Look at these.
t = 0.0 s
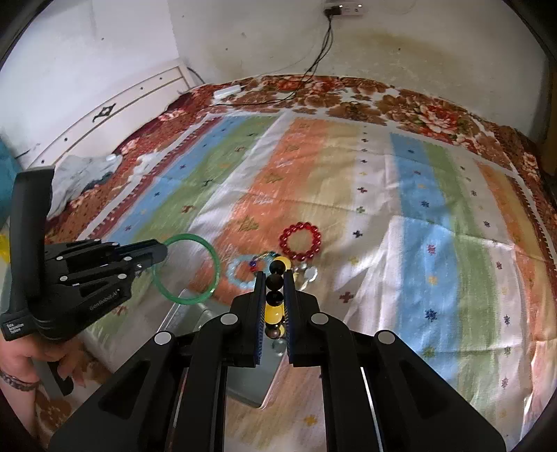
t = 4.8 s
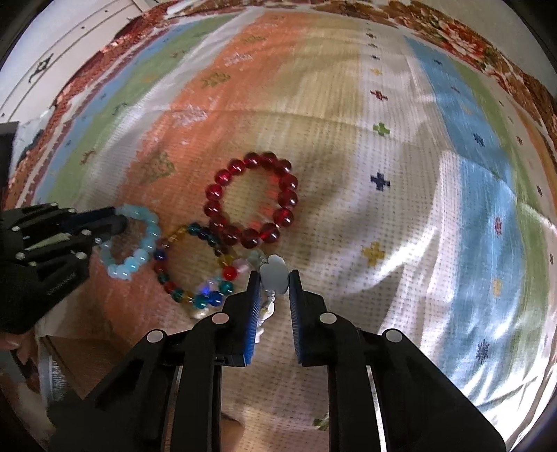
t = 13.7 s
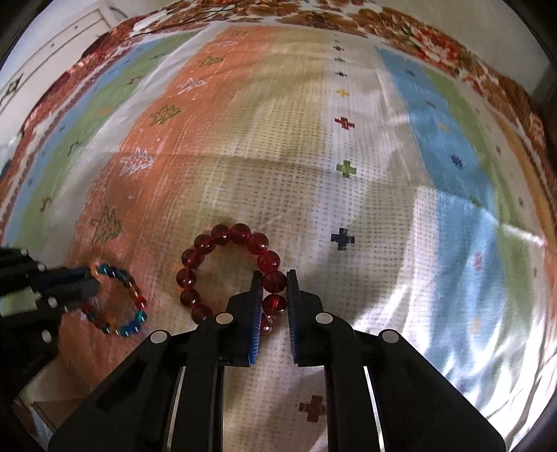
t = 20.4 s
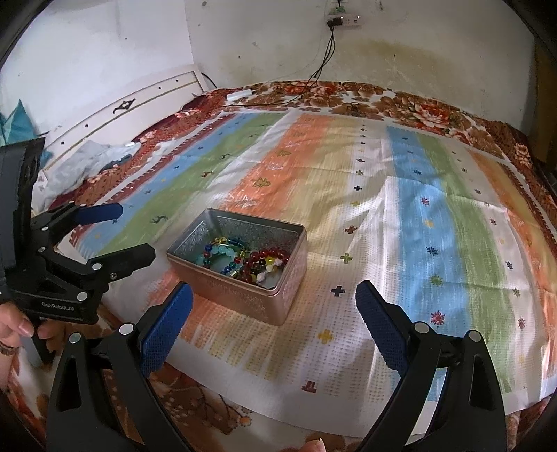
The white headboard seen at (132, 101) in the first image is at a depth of 76 cm.
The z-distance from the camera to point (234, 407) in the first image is 18 cm.
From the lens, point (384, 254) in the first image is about 31 cm away.
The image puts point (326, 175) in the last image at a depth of 42 cm.
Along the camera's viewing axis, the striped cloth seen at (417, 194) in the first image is 39 cm out.
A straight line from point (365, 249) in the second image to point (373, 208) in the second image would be 3 cm long.
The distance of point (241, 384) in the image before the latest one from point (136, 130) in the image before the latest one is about 26 cm.
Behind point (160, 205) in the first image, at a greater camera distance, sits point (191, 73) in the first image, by 56 cm.
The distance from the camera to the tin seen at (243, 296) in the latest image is 19 cm.
